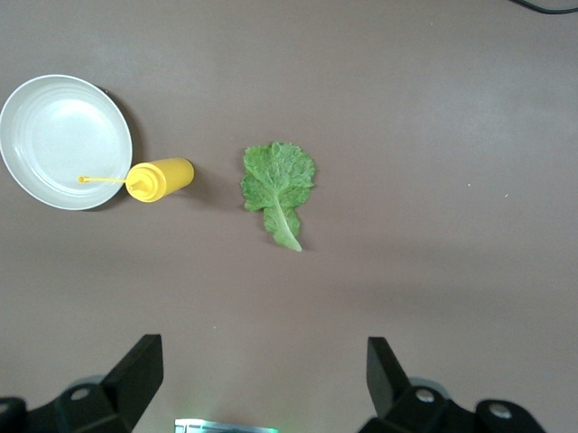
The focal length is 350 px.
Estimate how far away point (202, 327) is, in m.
0.612
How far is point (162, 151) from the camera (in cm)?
54.6
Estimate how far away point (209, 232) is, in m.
0.575
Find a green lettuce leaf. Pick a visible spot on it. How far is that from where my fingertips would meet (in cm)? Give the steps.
Where the fingertips would meet: at (268, 345), depth ≈ 16.4 cm
Green lettuce leaf: at (280, 170), depth ≈ 53.8 cm
Ahead = object depth − fingertip depth = 53.8 − 16.4 = 37.4 cm
Right of the fingertips ≈ -0.6 cm
Down from the fingertips ≈ -13.3 cm
Total distance = √(ahead² + right² + down²) = √(37.4² + (-0.6)² + (-13.3)²) = 39.7 cm
